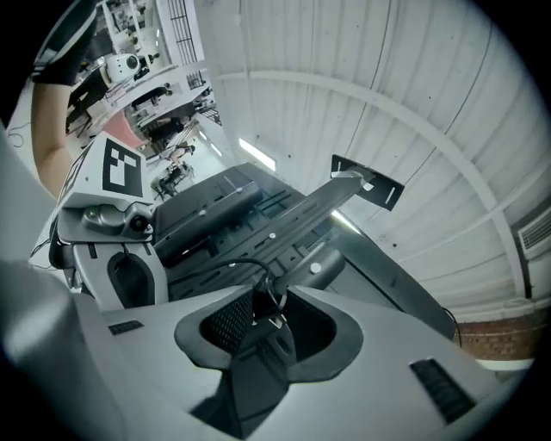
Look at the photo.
**Question:** the depth at pixel (x=267, y=102)? [cm] No need to be exact.
**Answer:** 169 cm

**Question:** Distance from camera to pixel (x=236, y=111): does it exceed 400 cm? True or false?
**Answer:** false

**Question:** How far does pixel (x=369, y=145) lie from the point of view of this shot? [cm] No need to be exact.
**Answer:** 105 cm

**Question:** Next: pixel (x=329, y=158) or pixel (x=317, y=180), which is closer to the camera?
**Answer:** pixel (x=329, y=158)

**Question:** the depth at pixel (x=304, y=285)? [cm] No need to be exact.
**Answer:** 15 cm

**Question:** Estimate depth: pixel (x=200, y=142). [cm] No need to be exact.
**Answer:** 473 cm

